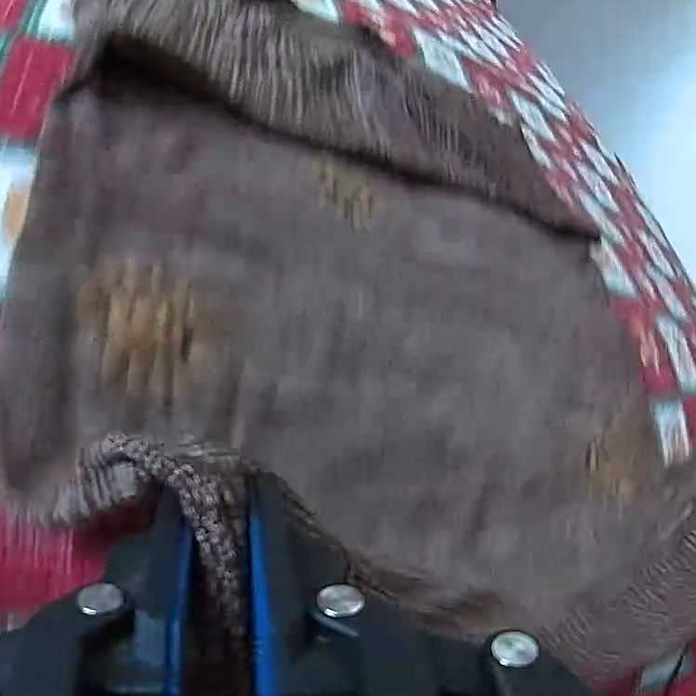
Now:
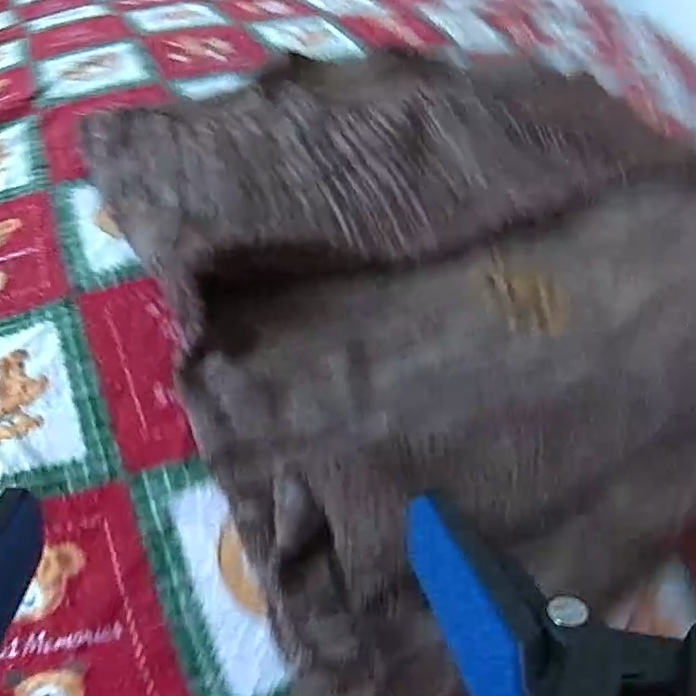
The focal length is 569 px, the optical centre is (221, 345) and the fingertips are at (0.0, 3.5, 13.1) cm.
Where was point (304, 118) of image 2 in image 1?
[255, 23]
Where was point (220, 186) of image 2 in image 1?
[160, 18]
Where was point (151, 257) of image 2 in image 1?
[84, 26]
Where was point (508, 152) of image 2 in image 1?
[402, 121]
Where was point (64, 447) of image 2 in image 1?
out of view
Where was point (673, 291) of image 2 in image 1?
[492, 273]
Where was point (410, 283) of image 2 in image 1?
[260, 137]
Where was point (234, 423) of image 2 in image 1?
[74, 130]
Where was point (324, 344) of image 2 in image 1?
[166, 127]
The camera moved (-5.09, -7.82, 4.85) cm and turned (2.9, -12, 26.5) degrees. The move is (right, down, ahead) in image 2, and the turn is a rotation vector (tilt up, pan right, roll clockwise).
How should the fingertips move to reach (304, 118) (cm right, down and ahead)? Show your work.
Match in image 1: (255, 23)
Lens distortion: too large to triangulate
Depth by eye ≈ 30.8 cm
Right of the camera ≈ 4.8 cm
Down from the camera ≈ -13.2 cm
From the fingertips = (right, down, depth) - fingertips = (4.8, -13.2, 30.8) - (0.0, 3.5, 13.1) = (4.8, -16.7, 17.7) cm
Would the fingertips close on that exact spot? no
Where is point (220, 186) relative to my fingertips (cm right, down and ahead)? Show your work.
Match in image 1: (160, 18)
Lens distortion: too large to triangulate
Depth by eye ≈ 26.2 cm
Right of the camera ≈ -0.1 cm
Down from the camera ≈ -7.5 cm
From the fingertips = (right, down, depth) - fingertips = (-0.1, -7.5, 26.2) - (0.0, 3.5, 13.1) = (-0.1, -11.0, 13.1) cm
Would the fingertips close on that exact spot? no
